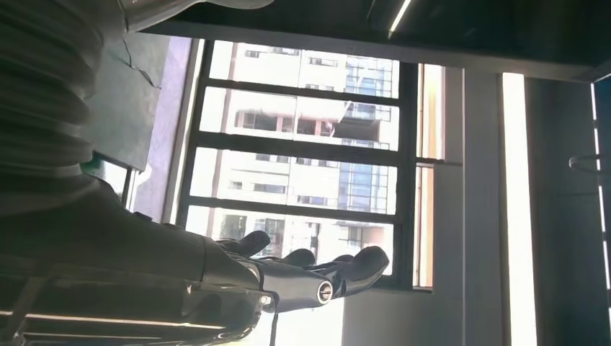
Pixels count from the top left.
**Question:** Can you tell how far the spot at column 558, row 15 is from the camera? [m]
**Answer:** Maybe 0.414 m.

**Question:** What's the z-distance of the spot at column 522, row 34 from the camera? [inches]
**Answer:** Roughly 16.2 in from the viewpoint.

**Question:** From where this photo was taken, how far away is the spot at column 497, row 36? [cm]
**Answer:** Looks like 40.9 cm.

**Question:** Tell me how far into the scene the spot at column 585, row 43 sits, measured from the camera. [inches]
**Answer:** Depth: 16.2 in.

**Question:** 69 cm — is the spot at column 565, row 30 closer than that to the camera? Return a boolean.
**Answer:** True

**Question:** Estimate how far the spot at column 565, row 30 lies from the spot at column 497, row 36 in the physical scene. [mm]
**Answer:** 94 mm

